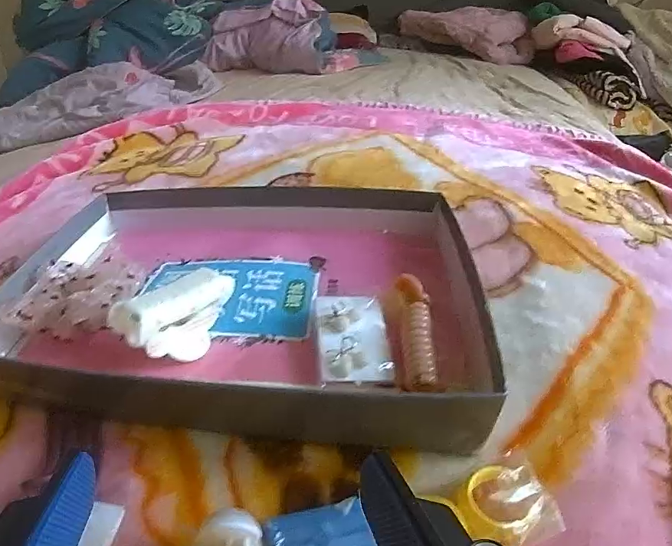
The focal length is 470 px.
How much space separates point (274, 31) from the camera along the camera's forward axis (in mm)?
1202

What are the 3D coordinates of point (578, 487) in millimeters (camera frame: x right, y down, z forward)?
(126, 97, 193)

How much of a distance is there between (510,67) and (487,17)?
0.771 feet

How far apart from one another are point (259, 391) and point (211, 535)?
64mm

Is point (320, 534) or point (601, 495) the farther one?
point (601, 495)

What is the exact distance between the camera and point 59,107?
0.910m

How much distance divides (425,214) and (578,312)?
0.148m

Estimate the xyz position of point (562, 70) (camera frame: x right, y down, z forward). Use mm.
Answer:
(836, -727, 1425)

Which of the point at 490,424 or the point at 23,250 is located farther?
the point at 23,250

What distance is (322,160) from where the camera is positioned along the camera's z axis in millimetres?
537

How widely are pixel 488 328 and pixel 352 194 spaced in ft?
0.621

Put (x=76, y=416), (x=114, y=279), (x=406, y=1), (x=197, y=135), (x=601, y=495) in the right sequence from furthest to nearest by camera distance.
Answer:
(x=406, y=1) > (x=197, y=135) > (x=114, y=279) > (x=76, y=416) > (x=601, y=495)

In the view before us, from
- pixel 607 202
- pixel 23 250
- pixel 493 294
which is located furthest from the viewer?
pixel 607 202

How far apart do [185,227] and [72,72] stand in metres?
1.076

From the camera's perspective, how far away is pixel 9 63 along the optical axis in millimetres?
2252

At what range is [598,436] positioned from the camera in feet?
0.711

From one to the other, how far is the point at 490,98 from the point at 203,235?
83.0 centimetres

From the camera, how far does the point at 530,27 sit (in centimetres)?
151.4

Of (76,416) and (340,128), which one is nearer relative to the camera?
(76,416)

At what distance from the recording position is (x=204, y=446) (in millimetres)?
212

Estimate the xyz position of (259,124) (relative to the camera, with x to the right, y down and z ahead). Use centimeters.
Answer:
(-10.8, -22.8, 68.8)

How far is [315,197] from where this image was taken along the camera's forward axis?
1.284ft

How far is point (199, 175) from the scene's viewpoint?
512 millimetres
